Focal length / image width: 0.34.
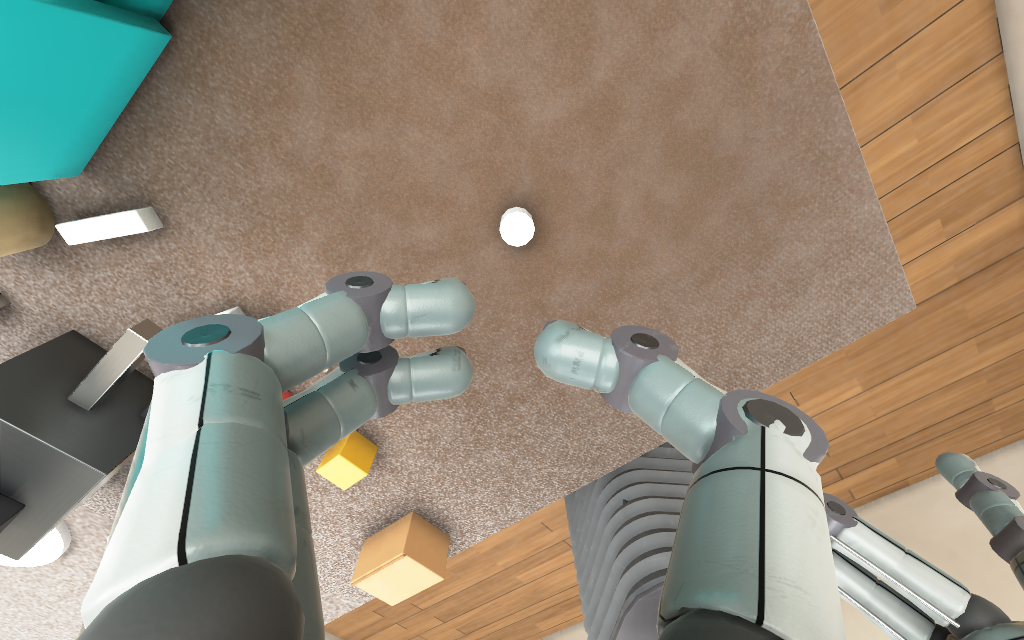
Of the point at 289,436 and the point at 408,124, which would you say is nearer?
the point at 289,436

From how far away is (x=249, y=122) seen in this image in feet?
1.186

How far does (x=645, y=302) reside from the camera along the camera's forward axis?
453 mm

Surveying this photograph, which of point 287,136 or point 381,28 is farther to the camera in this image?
point 287,136

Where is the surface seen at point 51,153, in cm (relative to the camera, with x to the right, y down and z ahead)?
(-40.2, -14.5, 33.0)

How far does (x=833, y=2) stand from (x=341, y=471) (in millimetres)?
1451

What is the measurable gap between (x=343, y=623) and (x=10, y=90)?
9.149ft

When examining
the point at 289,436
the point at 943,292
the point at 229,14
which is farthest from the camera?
the point at 943,292

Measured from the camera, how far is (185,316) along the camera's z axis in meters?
0.455

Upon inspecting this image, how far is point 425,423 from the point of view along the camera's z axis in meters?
0.536

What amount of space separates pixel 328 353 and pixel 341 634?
118.62 inches

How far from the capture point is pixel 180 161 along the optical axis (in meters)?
0.376

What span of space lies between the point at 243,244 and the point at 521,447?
0.436 m

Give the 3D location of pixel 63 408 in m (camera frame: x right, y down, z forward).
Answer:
(-0.489, 0.096, 0.412)

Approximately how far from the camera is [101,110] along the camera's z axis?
332mm

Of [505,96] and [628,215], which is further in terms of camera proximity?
[628,215]

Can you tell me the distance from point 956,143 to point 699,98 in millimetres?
1306

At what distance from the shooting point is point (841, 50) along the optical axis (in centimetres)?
95.4

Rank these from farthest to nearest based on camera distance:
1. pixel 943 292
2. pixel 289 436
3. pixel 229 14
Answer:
pixel 943 292 > pixel 229 14 > pixel 289 436

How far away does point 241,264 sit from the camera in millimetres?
426

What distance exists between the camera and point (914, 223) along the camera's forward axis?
3.798 feet

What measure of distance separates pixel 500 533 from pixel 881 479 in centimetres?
173.6

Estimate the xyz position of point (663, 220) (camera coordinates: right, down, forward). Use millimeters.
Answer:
(164, -108, 409)
